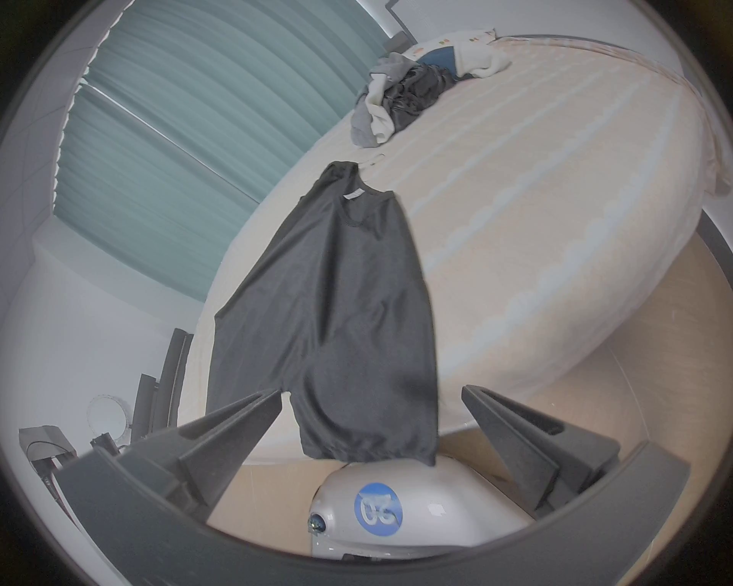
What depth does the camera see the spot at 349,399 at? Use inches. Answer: 6.4 inches, roughly.
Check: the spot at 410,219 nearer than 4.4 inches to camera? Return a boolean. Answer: false
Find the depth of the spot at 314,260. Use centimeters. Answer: It's 29.1 centimeters away.
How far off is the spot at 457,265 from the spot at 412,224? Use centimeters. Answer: It's about 7.6 centimeters.
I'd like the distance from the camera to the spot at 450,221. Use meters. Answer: The spot at 450,221 sits about 0.171 meters away.
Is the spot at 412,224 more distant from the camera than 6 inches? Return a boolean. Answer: true
